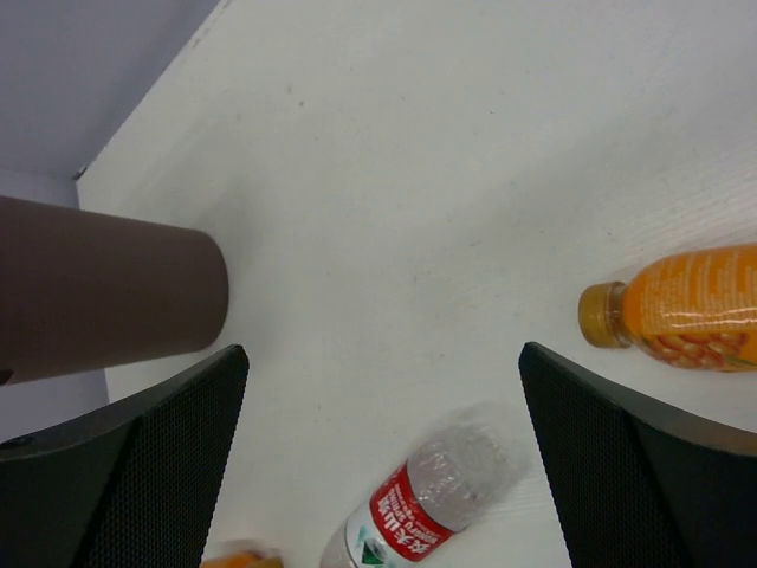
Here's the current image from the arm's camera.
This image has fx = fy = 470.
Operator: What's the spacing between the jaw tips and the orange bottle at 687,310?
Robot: 0.163 metres.
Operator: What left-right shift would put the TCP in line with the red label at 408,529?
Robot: Right 0.016 metres.
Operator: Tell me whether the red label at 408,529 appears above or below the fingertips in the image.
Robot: Below.
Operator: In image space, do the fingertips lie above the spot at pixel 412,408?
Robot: Yes.
